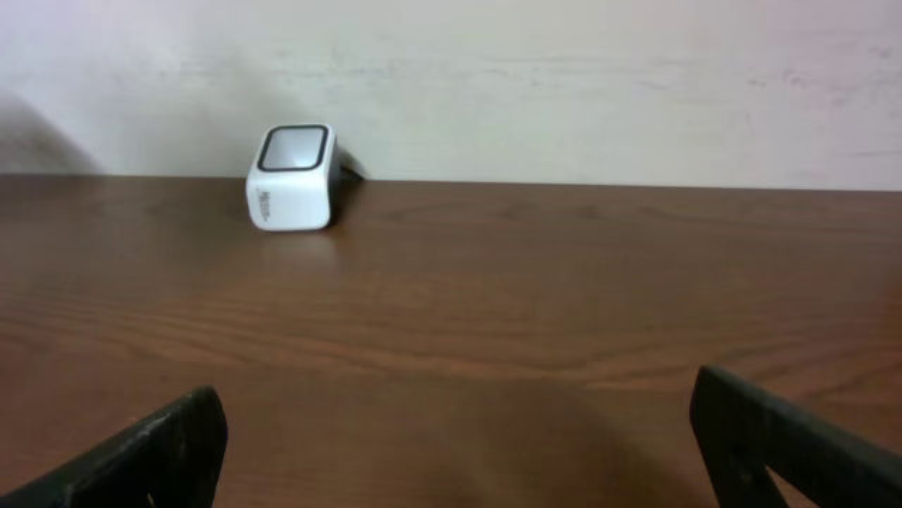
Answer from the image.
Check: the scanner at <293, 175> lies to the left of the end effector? Yep.
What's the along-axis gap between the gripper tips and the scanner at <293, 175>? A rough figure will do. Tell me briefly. Looks like 39 centimetres.
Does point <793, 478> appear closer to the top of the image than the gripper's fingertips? Nope.
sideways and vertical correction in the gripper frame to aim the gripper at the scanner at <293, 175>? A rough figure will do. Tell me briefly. The gripper should go 16 centimetres left and 5 centimetres down.
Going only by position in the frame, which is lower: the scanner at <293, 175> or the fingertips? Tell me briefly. The fingertips are lower in the frame.
